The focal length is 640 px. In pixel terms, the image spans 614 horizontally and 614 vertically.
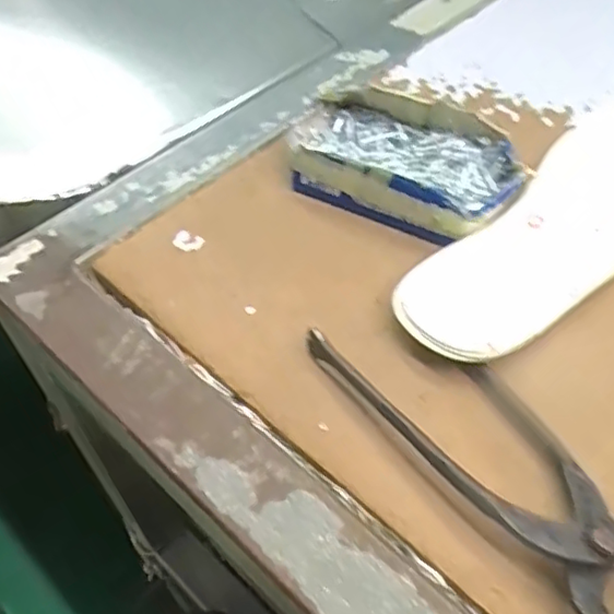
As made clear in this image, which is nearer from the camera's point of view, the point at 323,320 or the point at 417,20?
the point at 323,320

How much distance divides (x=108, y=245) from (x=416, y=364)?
0.177 m

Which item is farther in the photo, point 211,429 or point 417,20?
point 417,20

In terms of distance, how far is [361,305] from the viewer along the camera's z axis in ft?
1.051

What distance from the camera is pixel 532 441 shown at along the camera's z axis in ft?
0.914

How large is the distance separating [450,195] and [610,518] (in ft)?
0.578

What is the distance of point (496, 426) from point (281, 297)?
0.120m

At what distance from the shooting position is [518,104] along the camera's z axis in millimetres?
425

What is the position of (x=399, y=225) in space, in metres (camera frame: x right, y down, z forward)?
(0.051, -0.045, 0.352)

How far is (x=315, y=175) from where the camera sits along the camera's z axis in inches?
14.06

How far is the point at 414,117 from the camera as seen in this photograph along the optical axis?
392 millimetres

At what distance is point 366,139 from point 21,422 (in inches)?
52.78

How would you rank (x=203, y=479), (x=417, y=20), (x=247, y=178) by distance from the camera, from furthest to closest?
(x=417, y=20) → (x=247, y=178) → (x=203, y=479)

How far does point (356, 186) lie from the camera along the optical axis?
348 mm

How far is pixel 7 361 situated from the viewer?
55.73 inches

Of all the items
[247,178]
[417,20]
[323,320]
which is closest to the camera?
[323,320]

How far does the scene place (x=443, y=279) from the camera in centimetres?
31.8

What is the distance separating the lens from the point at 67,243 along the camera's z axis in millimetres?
353

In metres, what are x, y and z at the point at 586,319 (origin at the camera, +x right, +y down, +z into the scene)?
(0.138, 0.006, 0.317)

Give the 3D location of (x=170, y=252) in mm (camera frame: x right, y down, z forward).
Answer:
(-73, -29, 345)

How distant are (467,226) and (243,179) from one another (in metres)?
0.136

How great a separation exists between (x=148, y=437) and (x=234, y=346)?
58 millimetres

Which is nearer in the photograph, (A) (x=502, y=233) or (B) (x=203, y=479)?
(B) (x=203, y=479)
